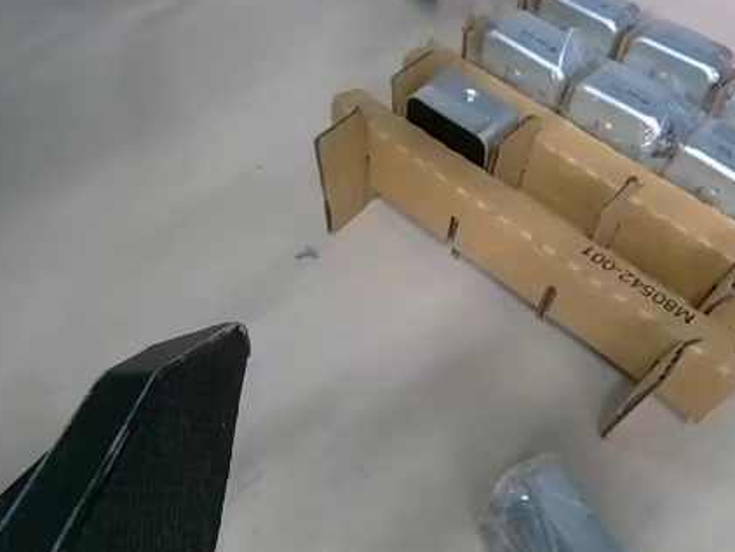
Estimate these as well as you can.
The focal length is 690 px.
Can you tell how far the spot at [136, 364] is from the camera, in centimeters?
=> 7.9 cm
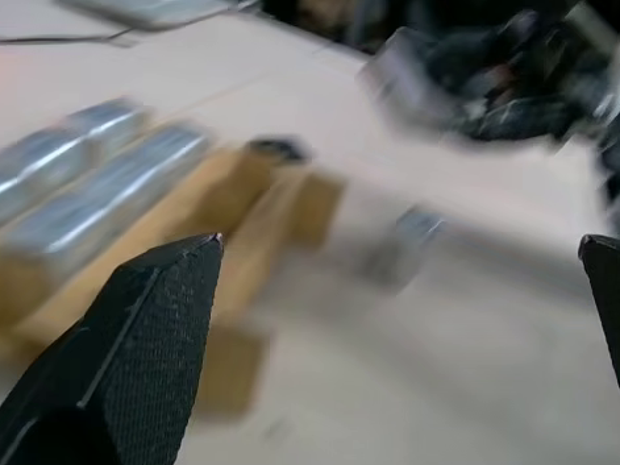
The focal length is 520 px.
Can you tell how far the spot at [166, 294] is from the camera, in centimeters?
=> 7.6 cm
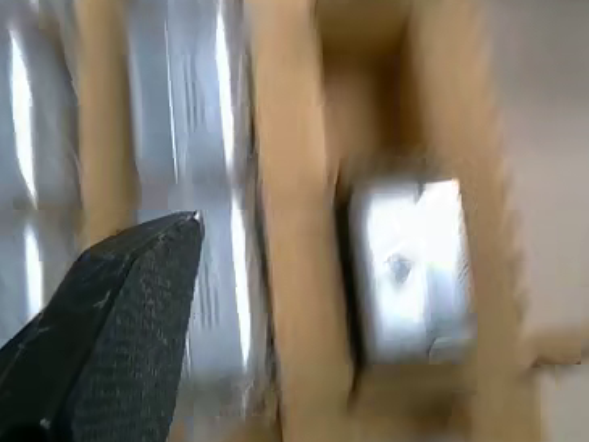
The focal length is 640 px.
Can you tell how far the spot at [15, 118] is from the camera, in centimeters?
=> 14.7 cm
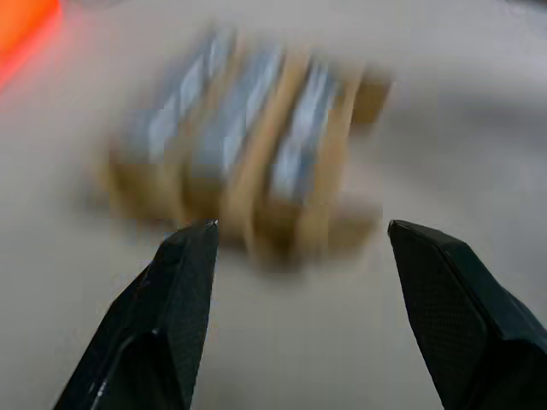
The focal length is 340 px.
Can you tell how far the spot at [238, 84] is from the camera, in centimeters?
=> 27.5 cm
